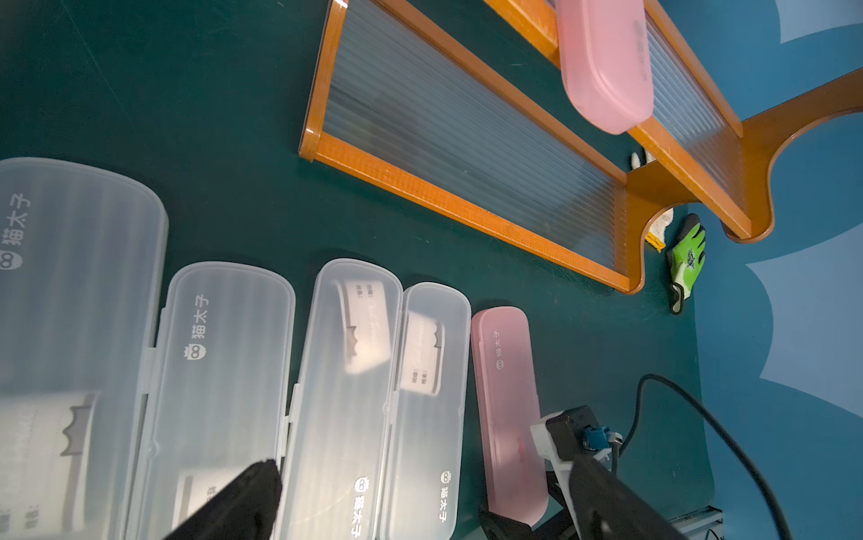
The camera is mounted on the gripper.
Prompt: Seen in this image, does the pink pencil case at [508, 398] lie left or right of the gripper?
Response: right

Prompt: Is the labelled case at [424, 460] within 10 inches of the gripper's fingertips by straight-line distance? (Y/N)
Response: Y

